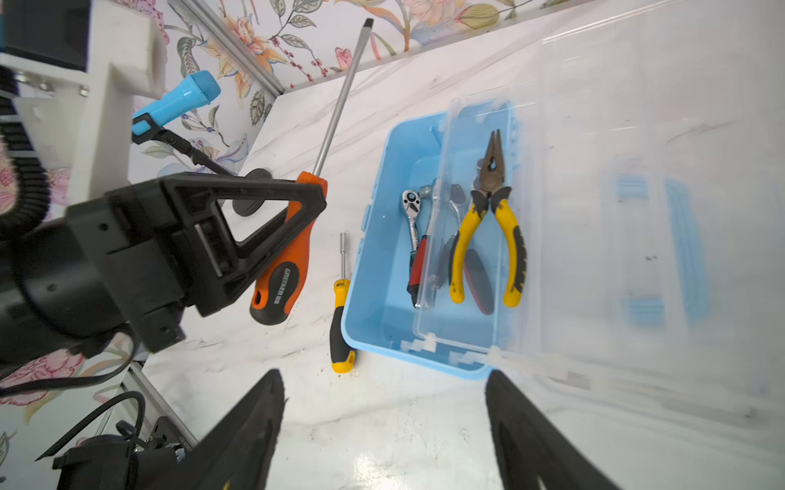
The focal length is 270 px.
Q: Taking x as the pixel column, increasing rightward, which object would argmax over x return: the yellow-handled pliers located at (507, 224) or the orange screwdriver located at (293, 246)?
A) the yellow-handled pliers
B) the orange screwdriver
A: A) the yellow-handled pliers
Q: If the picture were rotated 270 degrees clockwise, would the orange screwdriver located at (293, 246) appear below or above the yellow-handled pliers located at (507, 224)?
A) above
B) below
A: B) below
